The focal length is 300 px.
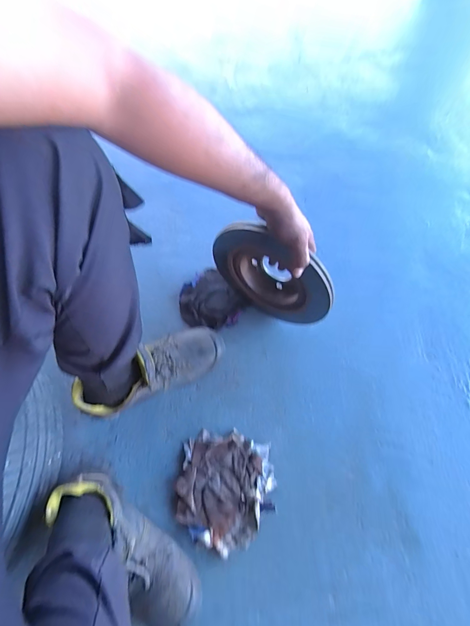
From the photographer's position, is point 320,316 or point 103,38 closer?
point 103,38

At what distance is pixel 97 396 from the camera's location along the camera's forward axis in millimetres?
504

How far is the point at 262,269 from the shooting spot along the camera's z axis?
0.625 meters

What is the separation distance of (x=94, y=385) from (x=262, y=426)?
12.86 inches

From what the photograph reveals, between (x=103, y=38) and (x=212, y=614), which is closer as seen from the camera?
(x=103, y=38)

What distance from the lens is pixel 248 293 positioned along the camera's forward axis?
653 millimetres

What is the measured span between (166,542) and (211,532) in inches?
3.05

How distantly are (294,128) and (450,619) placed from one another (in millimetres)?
1255

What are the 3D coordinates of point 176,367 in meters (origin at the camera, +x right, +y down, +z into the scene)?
(-0.111, 0.103, 0.570)

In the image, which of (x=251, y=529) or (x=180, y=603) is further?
(x=251, y=529)

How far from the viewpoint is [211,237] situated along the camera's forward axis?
74.1cm

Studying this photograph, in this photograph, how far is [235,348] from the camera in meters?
0.651

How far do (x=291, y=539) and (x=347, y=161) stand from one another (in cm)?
99.1

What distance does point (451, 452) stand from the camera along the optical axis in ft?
1.893

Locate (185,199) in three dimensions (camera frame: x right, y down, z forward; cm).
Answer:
(-12.6, -29.0, 76.1)

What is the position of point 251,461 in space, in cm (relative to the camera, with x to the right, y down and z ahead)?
(3.1, 27.4, 55.0)

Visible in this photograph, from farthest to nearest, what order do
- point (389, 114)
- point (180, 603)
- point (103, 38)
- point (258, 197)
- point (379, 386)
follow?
point (389, 114), point (379, 386), point (180, 603), point (258, 197), point (103, 38)

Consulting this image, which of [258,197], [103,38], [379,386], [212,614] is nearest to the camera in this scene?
[103,38]

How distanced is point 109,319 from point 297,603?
21.63 inches

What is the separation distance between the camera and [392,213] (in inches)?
32.89

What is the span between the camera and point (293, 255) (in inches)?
17.99

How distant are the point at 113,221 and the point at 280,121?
0.942m

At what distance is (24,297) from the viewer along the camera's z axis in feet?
0.851
